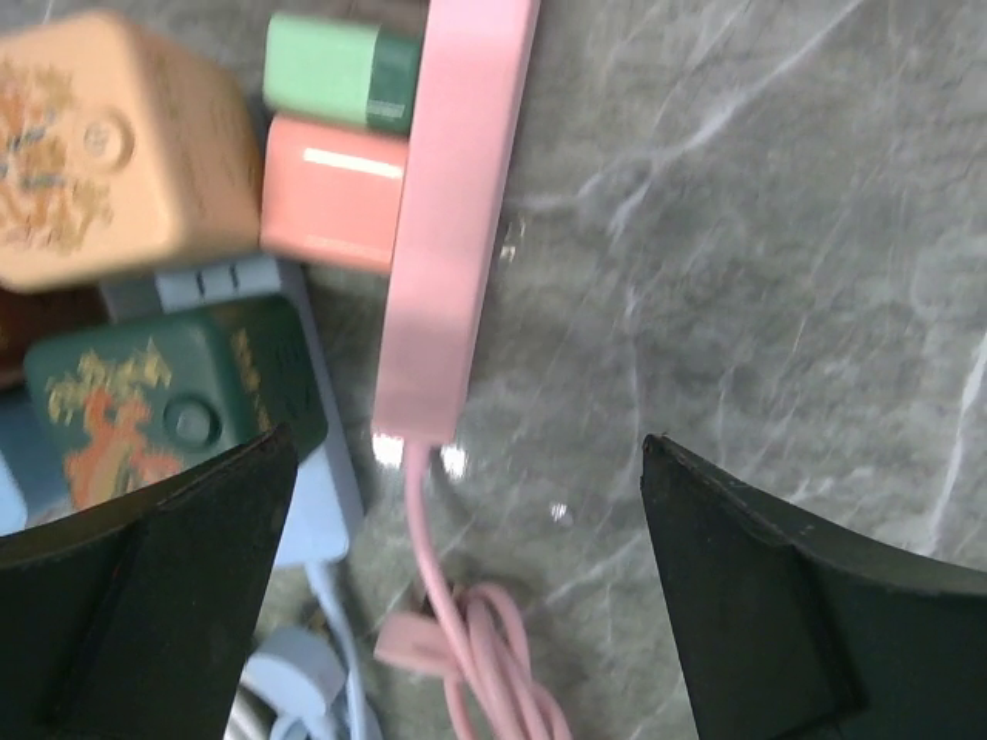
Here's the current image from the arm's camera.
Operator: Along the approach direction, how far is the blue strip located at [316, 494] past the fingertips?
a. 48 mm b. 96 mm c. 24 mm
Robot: c
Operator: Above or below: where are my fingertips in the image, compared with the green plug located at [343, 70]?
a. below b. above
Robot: a
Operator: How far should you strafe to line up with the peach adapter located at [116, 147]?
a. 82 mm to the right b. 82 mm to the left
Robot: b
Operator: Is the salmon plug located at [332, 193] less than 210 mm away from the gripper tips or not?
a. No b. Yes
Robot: b
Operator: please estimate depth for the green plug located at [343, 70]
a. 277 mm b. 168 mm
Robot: b
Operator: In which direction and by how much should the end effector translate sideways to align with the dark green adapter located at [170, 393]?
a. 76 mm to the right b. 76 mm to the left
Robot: b
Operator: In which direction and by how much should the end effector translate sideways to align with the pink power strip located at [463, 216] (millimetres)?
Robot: 3 mm to the left.
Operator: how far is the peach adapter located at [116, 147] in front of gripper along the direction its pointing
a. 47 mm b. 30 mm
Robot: a
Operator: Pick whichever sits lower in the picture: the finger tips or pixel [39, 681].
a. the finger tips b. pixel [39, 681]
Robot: b
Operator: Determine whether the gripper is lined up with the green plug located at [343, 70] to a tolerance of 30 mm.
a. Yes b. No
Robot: b
